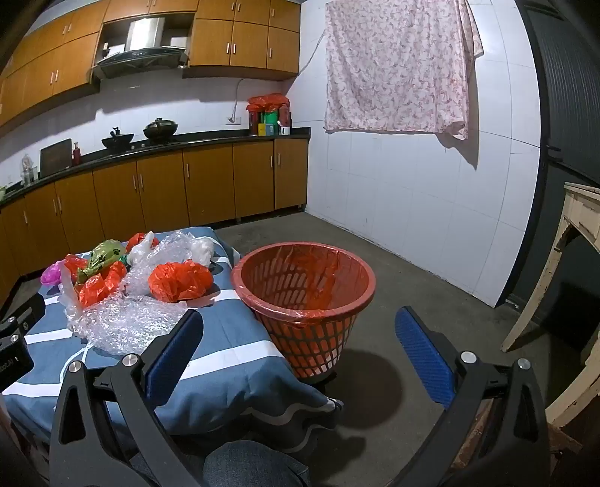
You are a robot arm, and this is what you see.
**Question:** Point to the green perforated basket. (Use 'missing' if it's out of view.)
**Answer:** missing

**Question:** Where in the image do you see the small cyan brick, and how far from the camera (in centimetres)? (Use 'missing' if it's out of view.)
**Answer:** missing

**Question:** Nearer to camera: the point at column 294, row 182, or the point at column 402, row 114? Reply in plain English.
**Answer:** The point at column 402, row 114, it seems.

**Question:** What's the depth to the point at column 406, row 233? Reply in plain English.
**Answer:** Roughly 145 centimeters.

